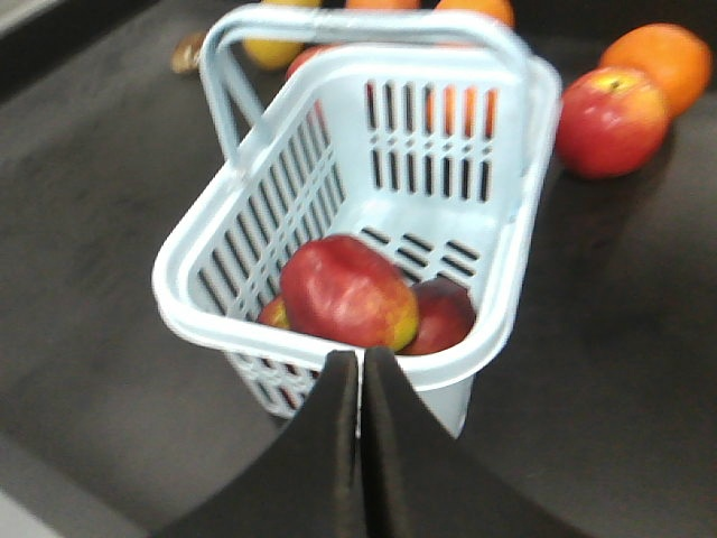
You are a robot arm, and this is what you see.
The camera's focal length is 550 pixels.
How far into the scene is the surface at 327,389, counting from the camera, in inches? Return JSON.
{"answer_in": 3.8}
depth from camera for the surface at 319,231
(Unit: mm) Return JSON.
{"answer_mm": 487}
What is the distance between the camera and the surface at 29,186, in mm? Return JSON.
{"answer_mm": 636}
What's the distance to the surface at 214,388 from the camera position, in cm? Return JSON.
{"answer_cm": 43.6}
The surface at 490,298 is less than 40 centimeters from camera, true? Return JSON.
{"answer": true}
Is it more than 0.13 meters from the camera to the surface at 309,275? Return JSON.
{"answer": true}
